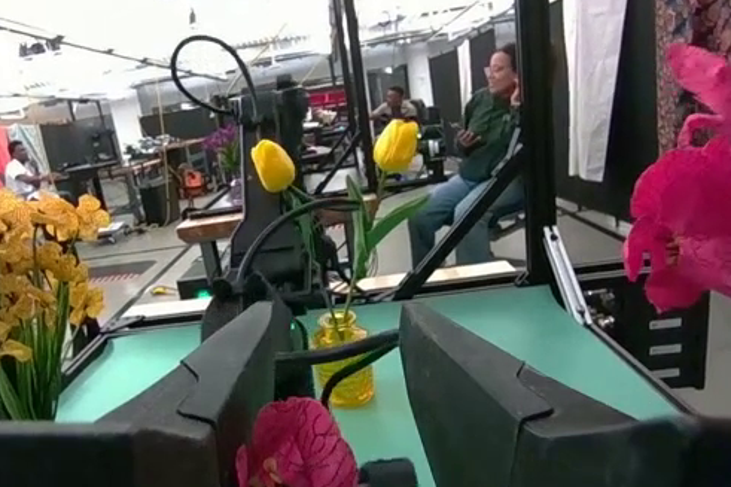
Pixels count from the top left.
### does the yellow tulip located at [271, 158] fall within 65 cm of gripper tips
yes

